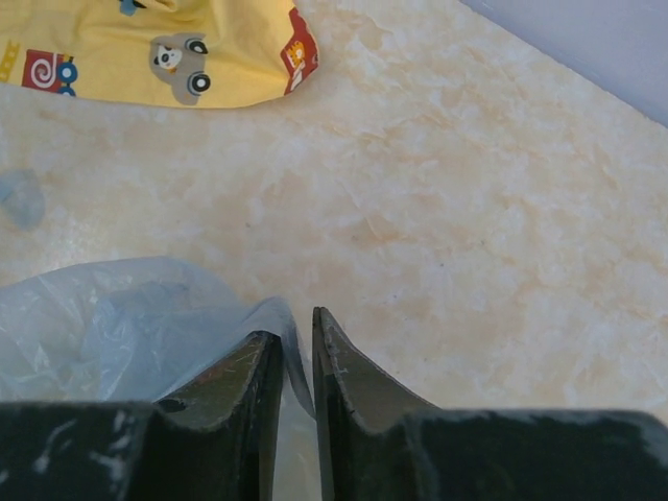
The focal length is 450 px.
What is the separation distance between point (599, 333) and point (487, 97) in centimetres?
25.9

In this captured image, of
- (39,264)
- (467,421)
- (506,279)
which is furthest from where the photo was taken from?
(506,279)

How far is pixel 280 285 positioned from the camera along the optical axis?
1.370 feet

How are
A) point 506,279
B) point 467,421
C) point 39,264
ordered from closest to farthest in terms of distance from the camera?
point 467,421 → point 39,264 → point 506,279

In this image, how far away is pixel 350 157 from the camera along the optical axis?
1.429 ft

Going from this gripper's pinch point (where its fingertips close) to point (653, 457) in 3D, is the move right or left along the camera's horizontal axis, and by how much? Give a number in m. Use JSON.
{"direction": "right", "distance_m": 0.034}

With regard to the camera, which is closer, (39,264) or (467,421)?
(467,421)

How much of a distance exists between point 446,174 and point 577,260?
0.157 metres

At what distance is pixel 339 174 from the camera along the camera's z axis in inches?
17.04

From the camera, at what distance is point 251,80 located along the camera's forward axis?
42.1 centimetres

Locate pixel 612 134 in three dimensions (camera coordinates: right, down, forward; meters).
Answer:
(0.284, -0.119, 0.474)

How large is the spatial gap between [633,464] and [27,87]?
0.505m

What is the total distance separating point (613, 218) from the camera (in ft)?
1.533

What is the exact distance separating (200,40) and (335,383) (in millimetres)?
393

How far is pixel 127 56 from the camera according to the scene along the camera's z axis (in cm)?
41.0

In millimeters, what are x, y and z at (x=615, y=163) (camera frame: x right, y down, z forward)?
(286, -89, 472)

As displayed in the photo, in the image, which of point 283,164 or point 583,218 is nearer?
point 283,164

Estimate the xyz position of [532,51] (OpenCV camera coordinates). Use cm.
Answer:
(20.2, -20.3, 47.0)

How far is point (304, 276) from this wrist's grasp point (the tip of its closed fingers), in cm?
27.3

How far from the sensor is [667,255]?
47.2cm

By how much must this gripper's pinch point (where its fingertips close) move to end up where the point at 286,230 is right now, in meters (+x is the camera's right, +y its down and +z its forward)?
(-0.033, -0.040, 0.274)

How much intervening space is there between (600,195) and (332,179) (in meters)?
0.273

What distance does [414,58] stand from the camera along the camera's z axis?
45.2cm

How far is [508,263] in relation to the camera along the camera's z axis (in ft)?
1.473

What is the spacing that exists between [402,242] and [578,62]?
25.9cm

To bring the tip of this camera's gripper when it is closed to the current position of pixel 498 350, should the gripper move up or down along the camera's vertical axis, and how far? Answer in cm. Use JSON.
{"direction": "down", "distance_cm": 7.4}

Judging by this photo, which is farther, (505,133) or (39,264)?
(505,133)
